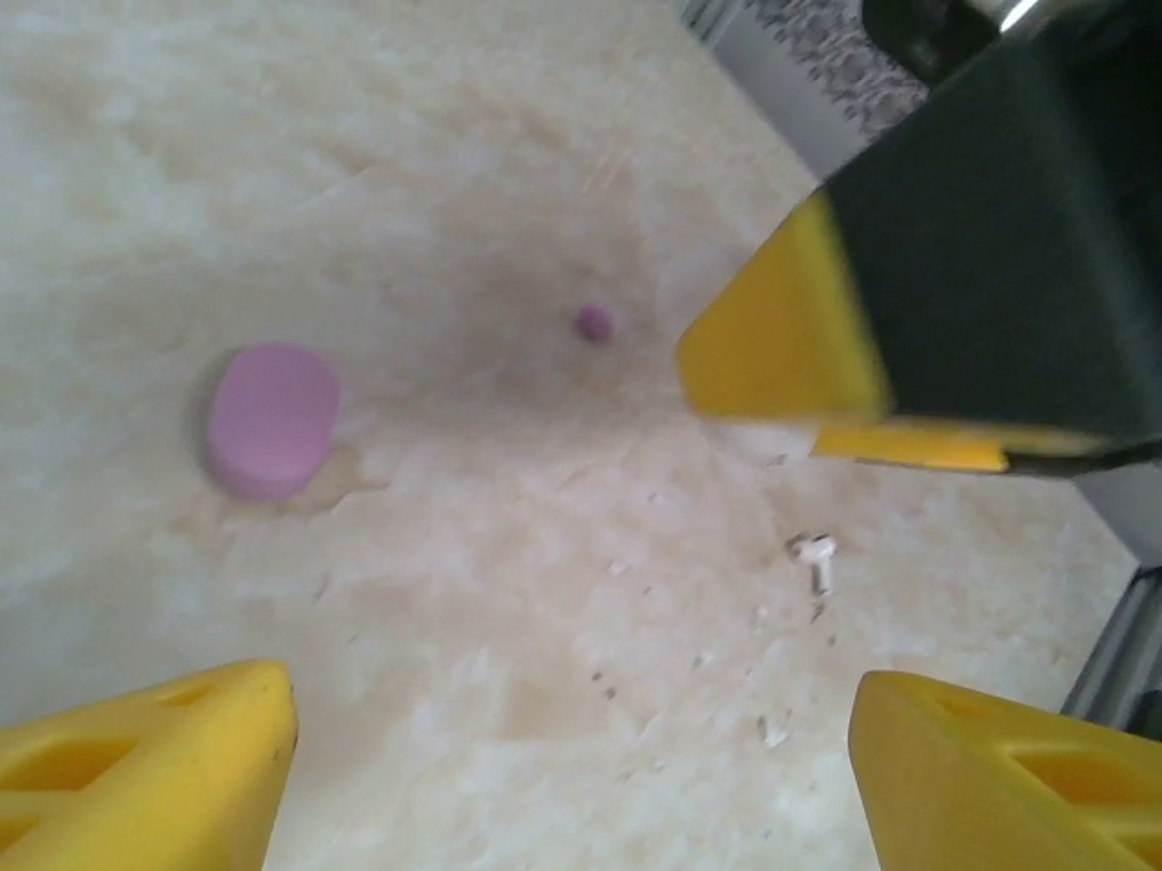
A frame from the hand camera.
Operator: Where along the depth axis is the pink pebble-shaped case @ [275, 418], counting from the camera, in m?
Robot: Approximately 0.247 metres.
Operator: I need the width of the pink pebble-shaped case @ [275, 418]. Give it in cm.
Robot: Approximately 4.0 centimetres.
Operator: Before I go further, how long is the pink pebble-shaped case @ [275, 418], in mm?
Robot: Approximately 60 millimetres.
